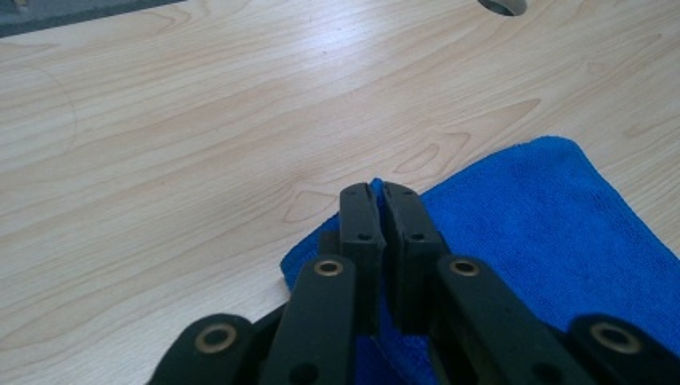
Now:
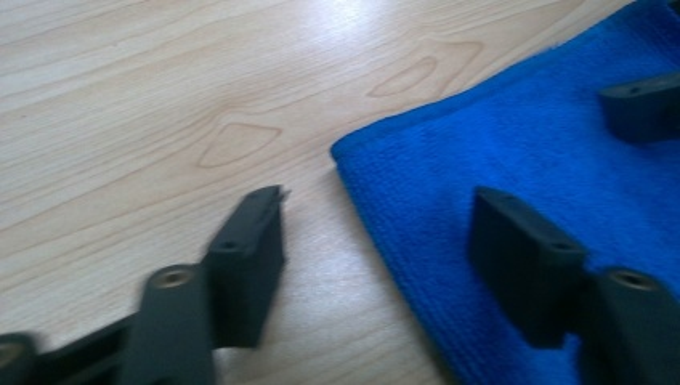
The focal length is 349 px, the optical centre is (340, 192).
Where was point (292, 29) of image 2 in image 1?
[339, 120]
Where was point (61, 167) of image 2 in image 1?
[193, 220]
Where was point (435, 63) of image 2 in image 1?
[438, 148]
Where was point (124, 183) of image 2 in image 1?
[236, 232]
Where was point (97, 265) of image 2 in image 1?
[226, 288]
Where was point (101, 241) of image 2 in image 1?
[227, 272]
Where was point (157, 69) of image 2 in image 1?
[249, 149]
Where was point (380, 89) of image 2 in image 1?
[402, 167]
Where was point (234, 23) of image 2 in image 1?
[298, 114]
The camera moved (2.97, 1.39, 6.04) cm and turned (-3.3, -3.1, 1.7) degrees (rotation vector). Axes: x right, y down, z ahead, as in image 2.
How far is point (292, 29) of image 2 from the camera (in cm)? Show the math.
In image 1: (339, 120)
Lens distortion: small
Without the rotation = (339, 120) rotated by (3.3, 3.1, -1.7) degrees = (356, 98)
Shift in y = 98 − 29 = 69 px
Pixels from centre = 98 − 192 = -94 px
Depth = (focal length × move down − pixels from centre × move ahead) / shift = (349 × 1.39 − (-94) × 6.04) / 69 = (485.11 − (-567.76)) / 69 = 1052.87 / 69 = 15.3 cm
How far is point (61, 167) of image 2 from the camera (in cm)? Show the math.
In image 1: (193, 220)
Lens distortion: small
Without the rotation = (193, 220) rotated by (3.3, 3.1, -1.7) degrees = (216, 203)
Shift in x = 216 − 61 = 155 px
Pixels from centre = 216 − 340 = -124 px
Depth = (focal length × move right − pixels from centre × move ahead) / shift = (349 × 2.97 − (-124) × 6.04) / 155 = (1036.53 − (-748.96)) / 155 = 1785.49 / 155 = 11.5 cm
